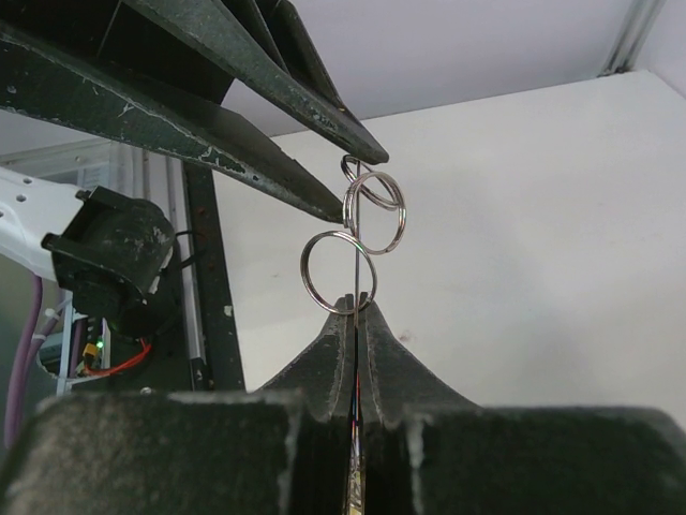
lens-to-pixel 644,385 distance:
16 inches.
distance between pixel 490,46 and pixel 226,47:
26 inches.
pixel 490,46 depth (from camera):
27 inches.
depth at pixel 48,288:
19 inches.
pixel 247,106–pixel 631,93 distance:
23 inches.
